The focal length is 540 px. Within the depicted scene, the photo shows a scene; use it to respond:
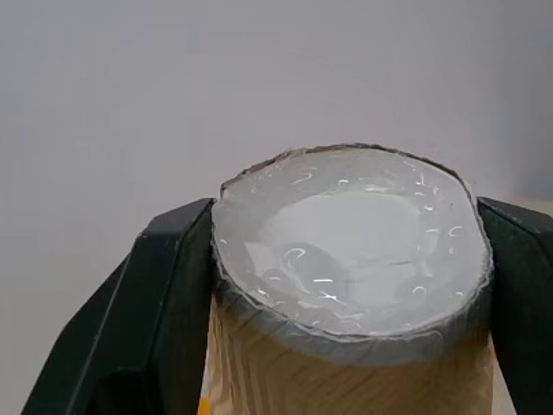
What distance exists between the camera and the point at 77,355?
65 mm

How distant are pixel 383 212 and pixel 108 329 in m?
0.06

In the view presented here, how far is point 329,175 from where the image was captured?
0.357 ft

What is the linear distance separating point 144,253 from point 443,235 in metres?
0.05

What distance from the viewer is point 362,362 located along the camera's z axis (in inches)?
3.07

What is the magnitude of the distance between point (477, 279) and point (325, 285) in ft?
0.08

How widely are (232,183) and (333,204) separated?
0.075ft

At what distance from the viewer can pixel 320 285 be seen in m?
0.09

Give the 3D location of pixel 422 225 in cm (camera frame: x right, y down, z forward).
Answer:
(2.6, 0.3, 9.6)

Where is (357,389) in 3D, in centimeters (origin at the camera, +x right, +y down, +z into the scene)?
(1.2, 2.7, 8.1)

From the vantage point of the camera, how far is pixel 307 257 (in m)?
0.09

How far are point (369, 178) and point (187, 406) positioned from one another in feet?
0.18

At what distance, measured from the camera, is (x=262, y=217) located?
0.332 feet

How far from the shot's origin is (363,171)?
0.11 metres

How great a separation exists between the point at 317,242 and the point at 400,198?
0.02m

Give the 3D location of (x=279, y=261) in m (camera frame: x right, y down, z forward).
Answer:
(0.000, 0.009, 0.092)

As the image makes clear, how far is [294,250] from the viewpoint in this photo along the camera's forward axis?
94 millimetres

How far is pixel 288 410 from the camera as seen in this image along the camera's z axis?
87mm
